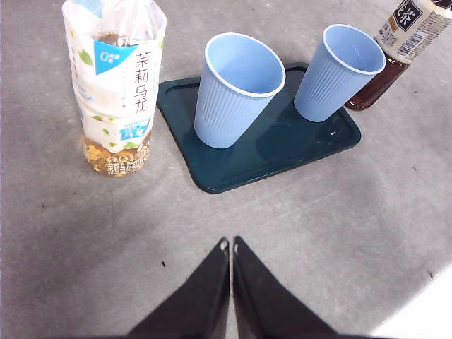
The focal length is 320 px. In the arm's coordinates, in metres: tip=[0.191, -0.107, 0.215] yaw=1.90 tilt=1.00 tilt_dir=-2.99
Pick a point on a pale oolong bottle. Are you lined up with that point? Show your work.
Pale oolong bottle: pixel (116, 85)
Spot straight below the gripper: (175, 331)
Offset right in the image ~ -0.069 m
Offset up in the image ~ 0.126 m
Image right, in the arm's axes = (cos(yaw), sin(yaw)) = (cos(1.90), sin(1.90)) = (-0.323, 0.946)
Image up, in the arm's axes = (-sin(yaw), cos(yaw)) = (-0.946, -0.323)
Move = offset right * image right + offset up * image up = -0.069 * (-0.323, 0.946) + 0.126 * (-0.946, -0.323) = (-0.097, -0.106) m
Target = tip + move = (0.191, -0.107) + (-0.097, -0.106) = (0.094, -0.213) m
Distance to move = sqrt((-0.097)**2 + (-0.106)**2) = 0.144 m
Lined up (within 0.02 m)? 0.144 >= 0.02, so no
